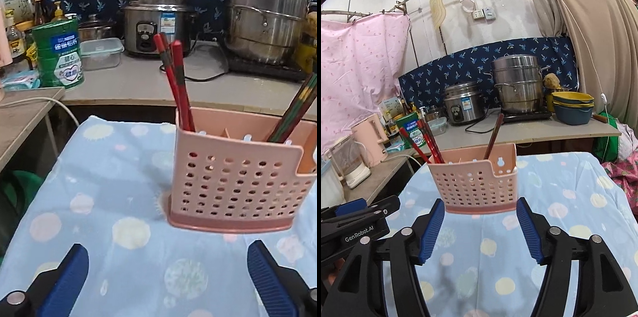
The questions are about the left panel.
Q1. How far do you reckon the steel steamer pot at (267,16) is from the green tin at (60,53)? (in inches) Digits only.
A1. 23.0

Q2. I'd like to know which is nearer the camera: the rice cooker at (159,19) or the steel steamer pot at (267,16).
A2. steel steamer pot

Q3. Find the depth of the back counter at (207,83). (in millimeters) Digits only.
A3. 674

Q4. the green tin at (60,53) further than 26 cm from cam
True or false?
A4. True

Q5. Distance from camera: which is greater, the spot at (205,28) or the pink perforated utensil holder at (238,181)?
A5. spot at (205,28)

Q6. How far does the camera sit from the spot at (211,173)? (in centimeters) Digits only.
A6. 27.4

